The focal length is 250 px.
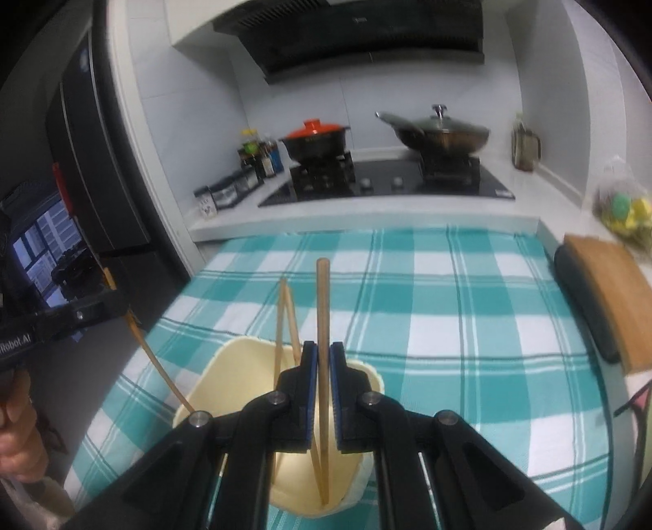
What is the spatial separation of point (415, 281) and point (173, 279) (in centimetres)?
87.4

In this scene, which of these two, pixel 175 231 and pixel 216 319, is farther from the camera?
pixel 175 231

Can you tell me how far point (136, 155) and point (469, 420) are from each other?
37.75 inches

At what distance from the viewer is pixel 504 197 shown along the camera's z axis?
0.497 metres

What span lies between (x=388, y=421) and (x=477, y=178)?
2.566 feet

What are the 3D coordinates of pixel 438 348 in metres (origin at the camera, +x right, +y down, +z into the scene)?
(0.162, 0.093, 0.314)

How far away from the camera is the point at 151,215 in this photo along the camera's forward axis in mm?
664

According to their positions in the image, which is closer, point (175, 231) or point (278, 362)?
point (278, 362)

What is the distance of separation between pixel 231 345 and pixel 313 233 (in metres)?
0.444

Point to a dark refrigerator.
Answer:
(102,162)

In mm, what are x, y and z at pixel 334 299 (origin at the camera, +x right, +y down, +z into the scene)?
(22, 31, 437)

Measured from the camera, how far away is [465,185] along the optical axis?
585mm

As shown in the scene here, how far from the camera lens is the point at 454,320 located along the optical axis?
342 millimetres

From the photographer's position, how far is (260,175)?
99.2 centimetres

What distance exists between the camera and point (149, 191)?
60.8 centimetres

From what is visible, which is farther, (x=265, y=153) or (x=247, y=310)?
(x=265, y=153)

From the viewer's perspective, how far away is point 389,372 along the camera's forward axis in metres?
0.306

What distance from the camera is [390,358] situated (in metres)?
0.322
